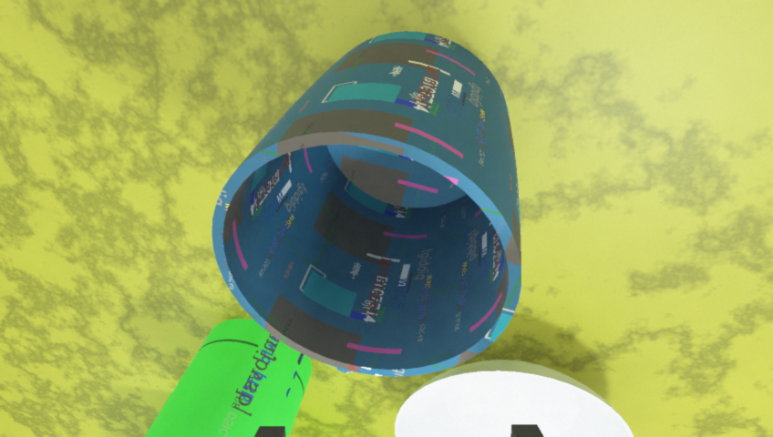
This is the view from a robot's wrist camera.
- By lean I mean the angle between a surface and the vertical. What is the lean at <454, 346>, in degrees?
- 0°
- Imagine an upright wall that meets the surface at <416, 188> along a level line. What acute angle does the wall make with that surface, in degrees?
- 90°
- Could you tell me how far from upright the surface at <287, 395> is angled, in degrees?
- 0°
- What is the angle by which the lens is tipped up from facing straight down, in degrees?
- 37°
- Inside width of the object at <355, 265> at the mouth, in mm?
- 77 millimetres
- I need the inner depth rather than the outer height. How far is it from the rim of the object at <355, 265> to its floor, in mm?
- 84 millimetres
